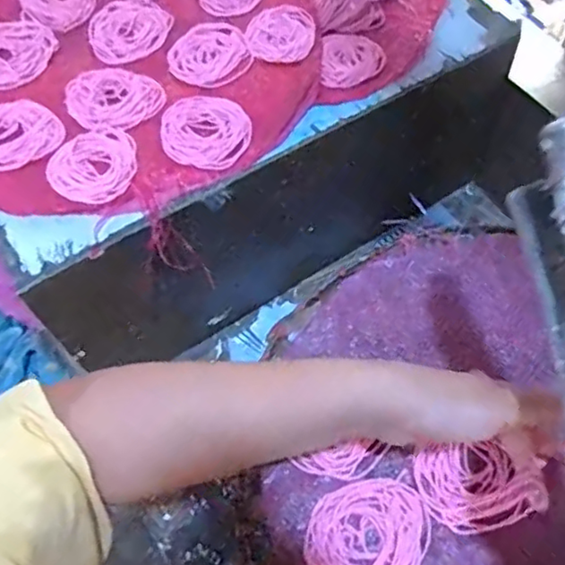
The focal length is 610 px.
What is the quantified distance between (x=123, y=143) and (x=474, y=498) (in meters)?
0.38

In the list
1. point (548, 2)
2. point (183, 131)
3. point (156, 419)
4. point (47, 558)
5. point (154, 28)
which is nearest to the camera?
point (47, 558)

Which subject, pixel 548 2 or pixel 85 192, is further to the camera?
pixel 548 2

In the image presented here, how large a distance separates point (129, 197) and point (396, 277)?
222 mm

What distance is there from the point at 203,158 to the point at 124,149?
0.06 meters

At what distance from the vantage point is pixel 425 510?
0.40m

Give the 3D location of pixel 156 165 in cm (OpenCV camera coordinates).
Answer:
(-10.1, -9.6, 50.5)

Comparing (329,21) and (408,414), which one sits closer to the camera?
(408,414)

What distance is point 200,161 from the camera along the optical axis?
20.27 inches

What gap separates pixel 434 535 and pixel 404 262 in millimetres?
208

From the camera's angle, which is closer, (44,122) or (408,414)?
(408,414)

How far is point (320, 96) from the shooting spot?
54.3 cm

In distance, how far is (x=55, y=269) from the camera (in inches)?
18.53

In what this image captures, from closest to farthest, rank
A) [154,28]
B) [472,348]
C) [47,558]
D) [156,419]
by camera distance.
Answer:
[47,558] → [156,419] → [472,348] → [154,28]

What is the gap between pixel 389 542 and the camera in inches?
15.36

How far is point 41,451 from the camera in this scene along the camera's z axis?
315 millimetres

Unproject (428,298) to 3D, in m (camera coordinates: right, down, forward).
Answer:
(0.117, 0.013, 0.479)

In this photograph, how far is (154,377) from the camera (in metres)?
0.35

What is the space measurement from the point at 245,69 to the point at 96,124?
0.14 metres

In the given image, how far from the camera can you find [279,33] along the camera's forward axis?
570 mm

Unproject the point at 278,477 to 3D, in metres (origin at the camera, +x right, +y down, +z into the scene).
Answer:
(-0.001, 0.132, 0.422)

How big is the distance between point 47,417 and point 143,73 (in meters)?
0.34

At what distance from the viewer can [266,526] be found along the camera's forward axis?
40.7cm
